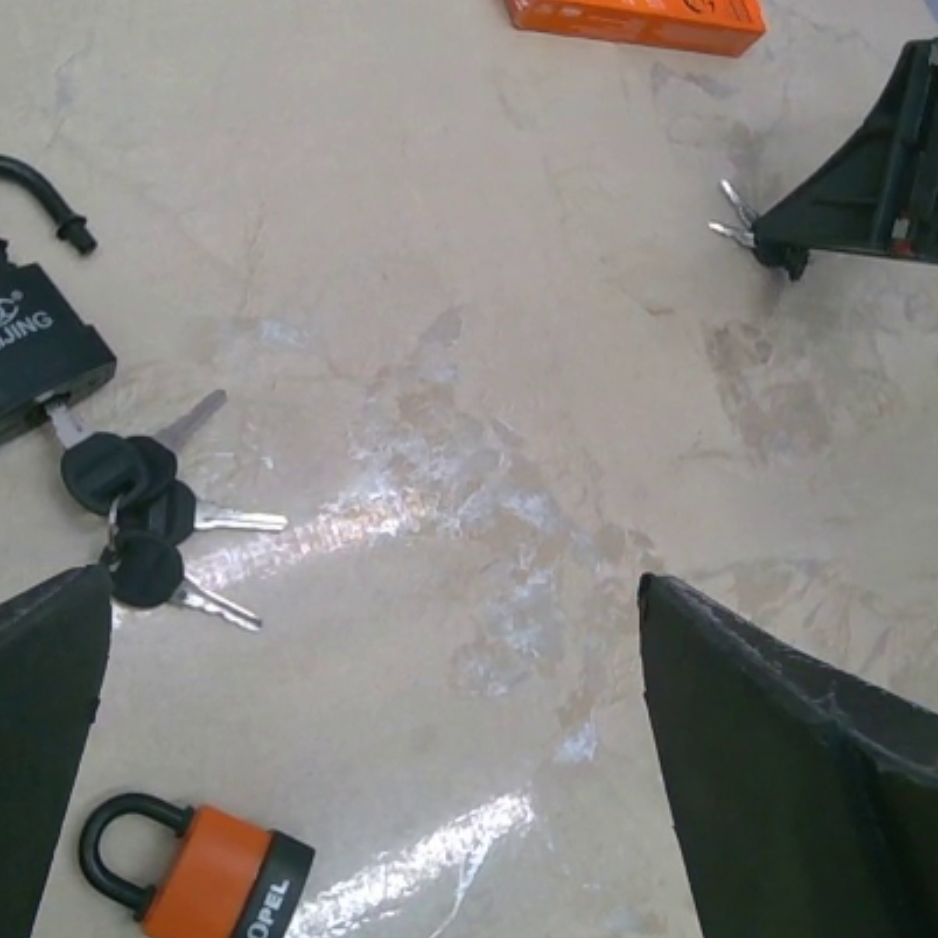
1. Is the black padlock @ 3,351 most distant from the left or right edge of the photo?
right
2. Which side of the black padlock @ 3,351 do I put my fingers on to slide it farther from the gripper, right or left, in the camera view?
right
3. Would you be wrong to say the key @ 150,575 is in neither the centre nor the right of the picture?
no
